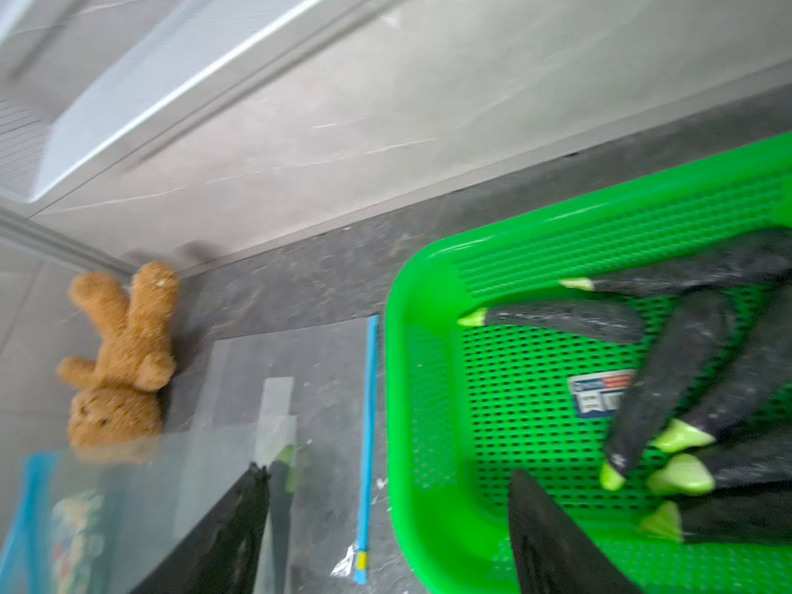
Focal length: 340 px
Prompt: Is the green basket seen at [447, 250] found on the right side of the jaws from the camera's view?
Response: Yes.

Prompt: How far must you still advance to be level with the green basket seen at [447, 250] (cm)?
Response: 23.6

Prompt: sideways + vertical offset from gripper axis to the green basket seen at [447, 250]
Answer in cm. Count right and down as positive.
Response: 5.0, 2.2

